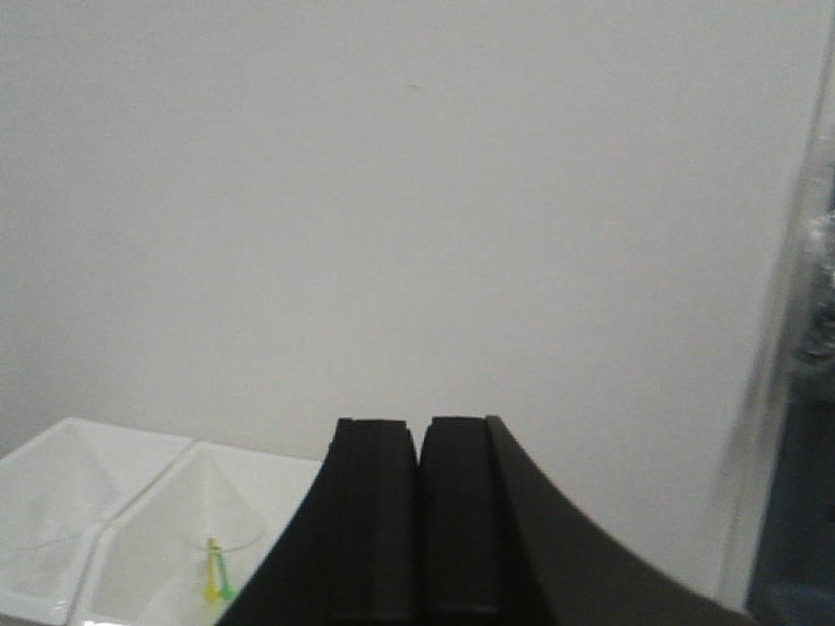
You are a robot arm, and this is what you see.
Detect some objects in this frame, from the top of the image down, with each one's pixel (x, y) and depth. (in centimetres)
white plastic bin: [59, 489], 71.0 cm
white plastic bin: [153, 565], 62.4 cm
yellow plastic object: [210, 592], 62.1 cm

